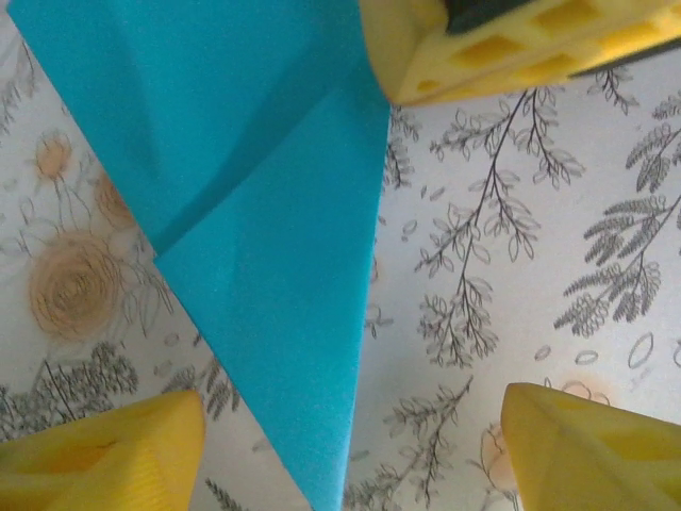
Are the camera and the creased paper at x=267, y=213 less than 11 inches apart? Yes
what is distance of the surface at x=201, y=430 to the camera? 3.7 inches
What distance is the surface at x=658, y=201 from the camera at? 4.9 inches
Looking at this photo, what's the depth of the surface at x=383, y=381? 5.1 inches
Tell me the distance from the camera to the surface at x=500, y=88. 3.2 inches
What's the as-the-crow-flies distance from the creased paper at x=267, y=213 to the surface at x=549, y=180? 3.6 inches
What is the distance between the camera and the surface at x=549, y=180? 5.2 inches
